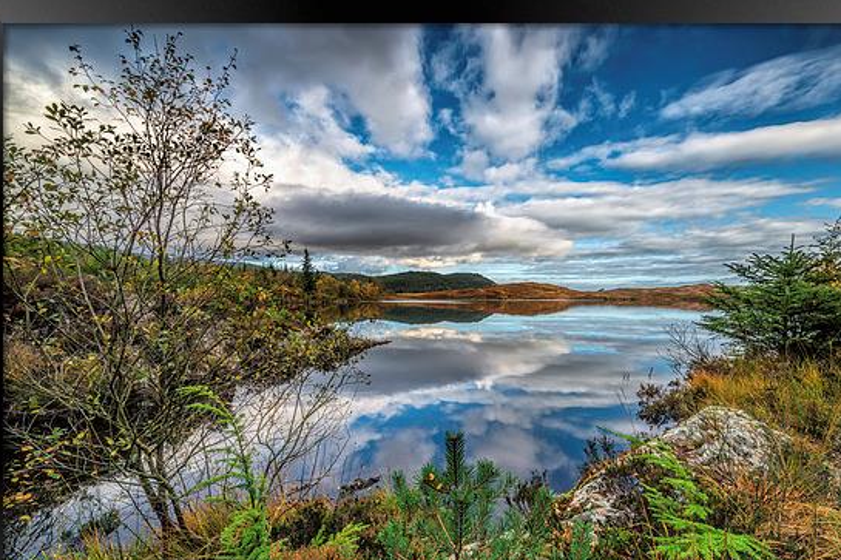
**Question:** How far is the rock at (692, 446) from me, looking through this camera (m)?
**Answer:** approx. 1.96 metres

